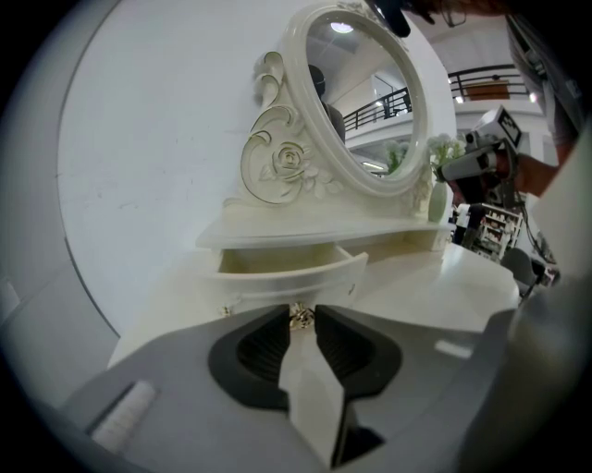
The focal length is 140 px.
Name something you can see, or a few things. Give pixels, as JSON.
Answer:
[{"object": "small metal knob", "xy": [301, 320]}]

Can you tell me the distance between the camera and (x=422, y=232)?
38.3 centimetres

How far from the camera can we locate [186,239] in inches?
9.52

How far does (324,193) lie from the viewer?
0.280 m

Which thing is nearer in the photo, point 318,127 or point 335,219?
point 318,127

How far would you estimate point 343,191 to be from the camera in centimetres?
29.2

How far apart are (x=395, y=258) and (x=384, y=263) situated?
6.0 cm

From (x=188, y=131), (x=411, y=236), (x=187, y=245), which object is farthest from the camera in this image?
(x=411, y=236)

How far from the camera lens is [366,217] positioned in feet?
1.100

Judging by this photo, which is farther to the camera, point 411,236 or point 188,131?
point 411,236

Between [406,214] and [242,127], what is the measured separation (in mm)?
521

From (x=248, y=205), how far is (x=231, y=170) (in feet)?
0.231

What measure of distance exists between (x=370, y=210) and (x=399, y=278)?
182 mm

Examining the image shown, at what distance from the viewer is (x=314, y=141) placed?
22.9cm

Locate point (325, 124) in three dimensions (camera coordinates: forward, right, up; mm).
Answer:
(214, 50, 212)

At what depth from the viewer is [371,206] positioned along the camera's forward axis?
334 mm

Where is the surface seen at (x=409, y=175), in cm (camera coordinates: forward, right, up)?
(35.2, 35.2, 20.0)

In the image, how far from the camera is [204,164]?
0.683 ft
